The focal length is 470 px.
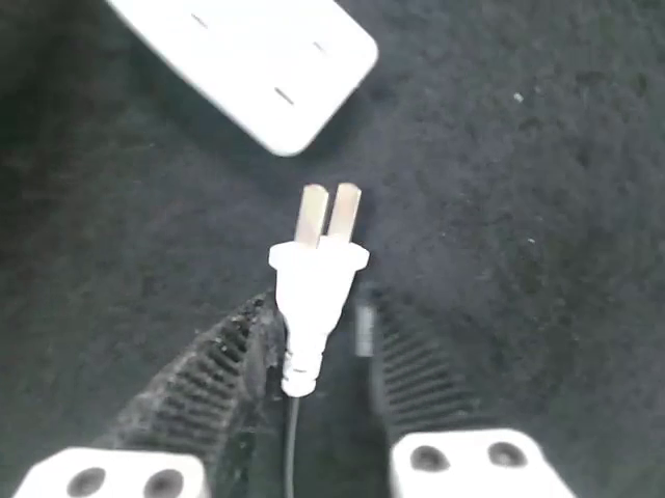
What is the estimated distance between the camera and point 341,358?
0.12 metres

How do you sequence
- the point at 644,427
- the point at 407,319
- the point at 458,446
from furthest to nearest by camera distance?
1. the point at 644,427
2. the point at 407,319
3. the point at 458,446

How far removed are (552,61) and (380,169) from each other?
0.167 ft

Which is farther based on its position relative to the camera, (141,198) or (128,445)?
(141,198)

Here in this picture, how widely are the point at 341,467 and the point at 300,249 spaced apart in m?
0.06

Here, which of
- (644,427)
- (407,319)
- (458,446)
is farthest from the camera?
(644,427)

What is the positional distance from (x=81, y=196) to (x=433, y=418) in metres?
0.09

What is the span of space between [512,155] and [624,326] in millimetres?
58

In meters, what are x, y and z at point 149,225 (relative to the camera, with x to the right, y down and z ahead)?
(-0.042, -0.004, 0.112)

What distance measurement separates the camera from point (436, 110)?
116mm

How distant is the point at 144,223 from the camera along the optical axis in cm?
11.1

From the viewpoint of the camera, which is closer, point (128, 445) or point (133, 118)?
point (128, 445)

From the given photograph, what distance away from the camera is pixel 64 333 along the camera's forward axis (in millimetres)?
112

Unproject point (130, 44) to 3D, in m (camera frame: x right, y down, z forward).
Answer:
(-0.044, -0.044, 0.106)

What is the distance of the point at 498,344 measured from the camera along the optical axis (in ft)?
0.41

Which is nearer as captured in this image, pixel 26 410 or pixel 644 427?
pixel 26 410

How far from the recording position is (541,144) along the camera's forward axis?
0.396 ft

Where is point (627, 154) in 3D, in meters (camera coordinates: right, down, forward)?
(0.079, -0.023, 0.124)

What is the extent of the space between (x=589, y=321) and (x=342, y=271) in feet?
0.24

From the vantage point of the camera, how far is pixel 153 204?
0.364 feet

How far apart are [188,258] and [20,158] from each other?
43 millimetres

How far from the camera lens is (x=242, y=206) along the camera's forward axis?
0.11m

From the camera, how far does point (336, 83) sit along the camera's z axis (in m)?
0.09
